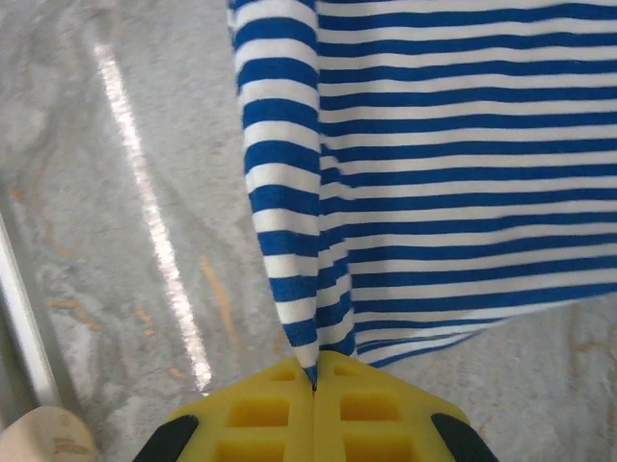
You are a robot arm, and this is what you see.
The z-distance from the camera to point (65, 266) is 141 millimetres.
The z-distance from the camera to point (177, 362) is 144 millimetres.
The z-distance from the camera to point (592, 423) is 147 millimetres.
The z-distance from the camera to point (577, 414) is 147 millimetres.
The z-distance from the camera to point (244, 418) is 72 millimetres.
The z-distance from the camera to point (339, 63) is 131 millimetres.
